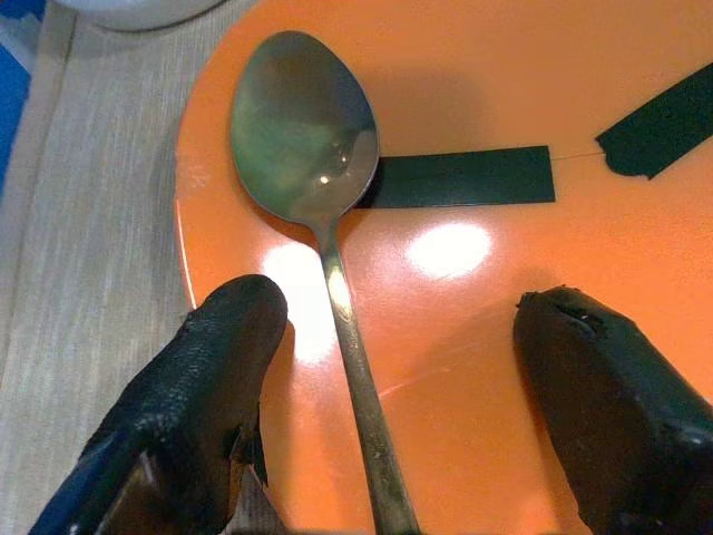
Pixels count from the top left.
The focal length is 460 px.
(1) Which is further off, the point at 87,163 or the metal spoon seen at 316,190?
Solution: The point at 87,163
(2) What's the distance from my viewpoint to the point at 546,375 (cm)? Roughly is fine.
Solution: ~9 cm
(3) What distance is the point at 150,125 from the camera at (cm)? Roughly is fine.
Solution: ~17 cm
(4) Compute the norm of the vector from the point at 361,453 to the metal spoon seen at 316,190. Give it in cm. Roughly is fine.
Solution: ~7 cm
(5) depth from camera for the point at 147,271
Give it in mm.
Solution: ~150 mm
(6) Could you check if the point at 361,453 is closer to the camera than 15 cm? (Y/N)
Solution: Y
